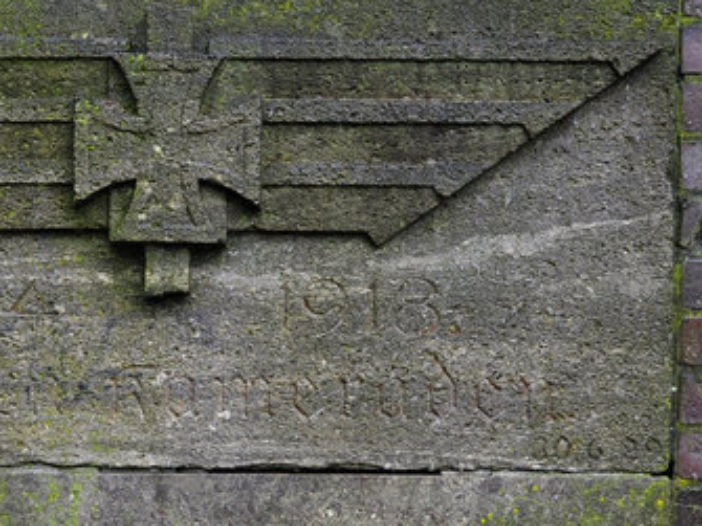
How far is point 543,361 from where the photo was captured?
6.83 ft

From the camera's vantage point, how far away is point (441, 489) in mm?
2039

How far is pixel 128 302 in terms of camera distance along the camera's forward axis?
2.00 m

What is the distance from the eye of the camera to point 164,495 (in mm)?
1977

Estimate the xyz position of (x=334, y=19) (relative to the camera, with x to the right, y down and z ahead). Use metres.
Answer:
(-0.03, -0.41, 2.07)

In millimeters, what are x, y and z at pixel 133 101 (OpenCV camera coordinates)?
(-366, -271, 2007)

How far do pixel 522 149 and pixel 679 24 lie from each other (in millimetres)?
332

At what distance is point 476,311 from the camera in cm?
207

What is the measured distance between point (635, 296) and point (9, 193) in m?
1.07

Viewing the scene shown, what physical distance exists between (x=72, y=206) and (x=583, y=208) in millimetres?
861

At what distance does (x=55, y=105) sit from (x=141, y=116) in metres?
0.15

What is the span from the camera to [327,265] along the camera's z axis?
205 centimetres

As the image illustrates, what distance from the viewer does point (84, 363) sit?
6.51 feet

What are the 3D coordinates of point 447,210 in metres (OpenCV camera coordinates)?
(0.16, -0.09, 2.08)

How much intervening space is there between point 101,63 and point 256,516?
808 mm

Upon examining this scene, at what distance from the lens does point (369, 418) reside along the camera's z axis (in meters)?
2.04

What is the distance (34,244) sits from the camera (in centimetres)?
199

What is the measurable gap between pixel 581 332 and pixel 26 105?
1008 millimetres
